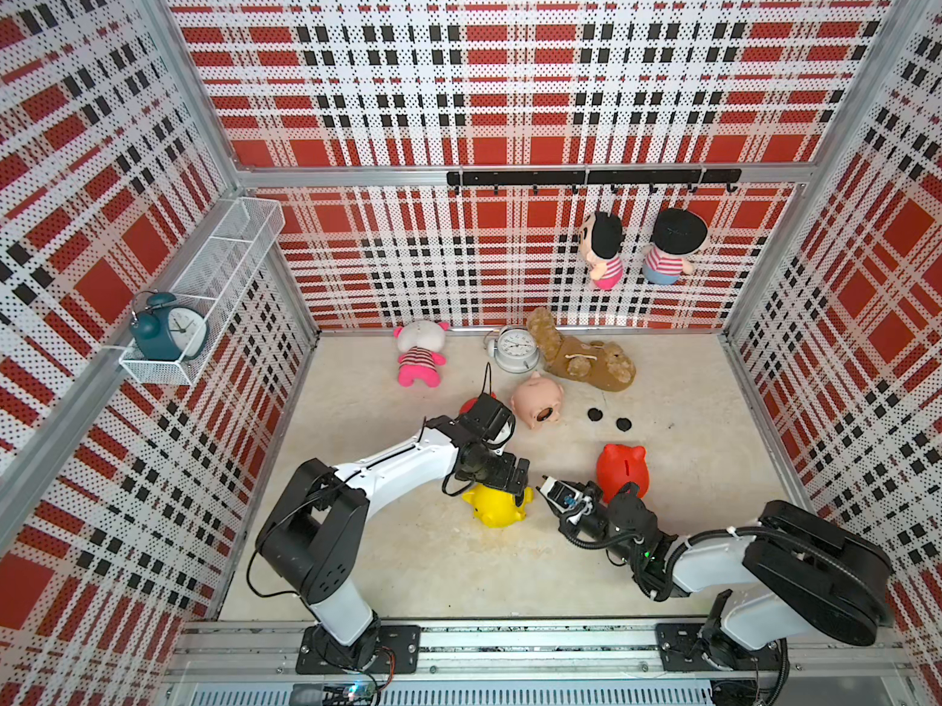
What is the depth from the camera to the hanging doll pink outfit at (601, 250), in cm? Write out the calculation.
Physical span ≈ 16.6 cm
Edges: (601, 211), (601, 288)
Apparent span = 288 - 211 = 77 px
Focal length ≈ 440 px
Distance from the camera = focal length · physical span / apparent span = 440 · 16.6 / 77 = 94.9 cm
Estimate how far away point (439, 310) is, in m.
1.25
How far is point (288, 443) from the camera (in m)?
1.03
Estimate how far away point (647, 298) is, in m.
1.23
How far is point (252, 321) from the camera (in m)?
1.00
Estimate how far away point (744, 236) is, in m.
1.06
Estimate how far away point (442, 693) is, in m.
0.71
